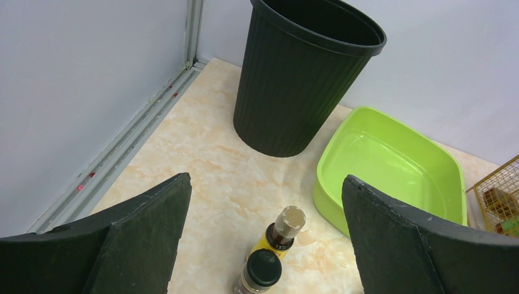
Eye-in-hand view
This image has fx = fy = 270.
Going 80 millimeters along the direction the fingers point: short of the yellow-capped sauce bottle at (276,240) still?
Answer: no
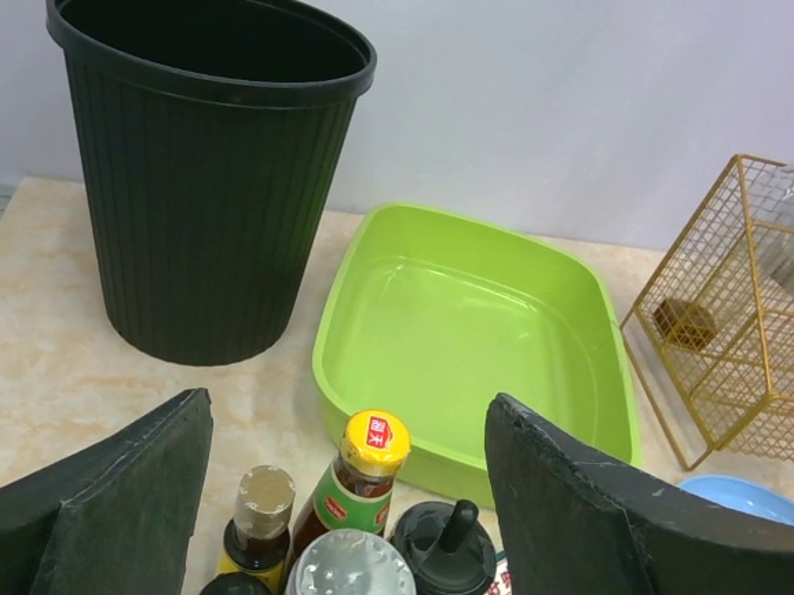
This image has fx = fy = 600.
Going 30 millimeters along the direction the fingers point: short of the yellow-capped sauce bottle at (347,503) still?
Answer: yes
